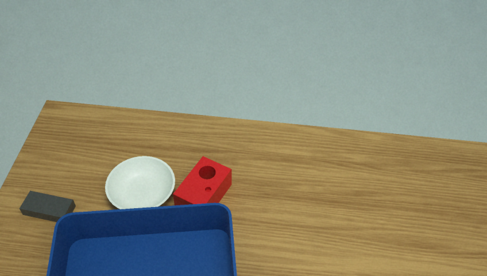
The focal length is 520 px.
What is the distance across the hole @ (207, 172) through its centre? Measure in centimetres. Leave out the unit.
2.3
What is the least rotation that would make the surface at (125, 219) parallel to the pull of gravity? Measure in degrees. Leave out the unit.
0
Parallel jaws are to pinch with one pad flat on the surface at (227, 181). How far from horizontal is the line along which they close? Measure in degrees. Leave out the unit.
0
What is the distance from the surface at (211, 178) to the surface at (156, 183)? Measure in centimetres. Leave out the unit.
8.6
